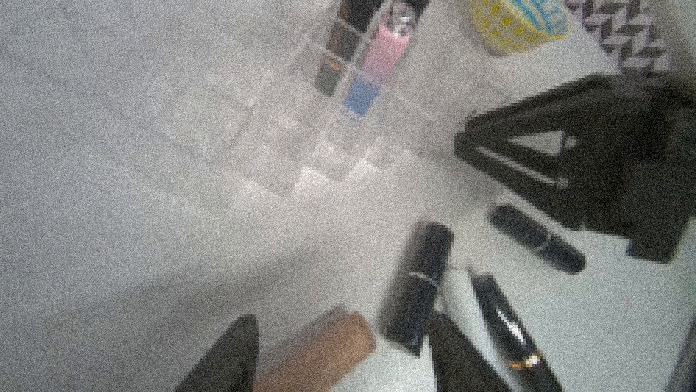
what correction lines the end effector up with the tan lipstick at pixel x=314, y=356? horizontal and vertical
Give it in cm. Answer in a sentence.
Along its own axes, the gripper should go toward the tan lipstick at pixel x=314, y=356 by 1.0 centimetres to the left and 5.3 centimetres down.
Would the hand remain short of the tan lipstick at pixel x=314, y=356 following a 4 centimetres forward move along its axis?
No.
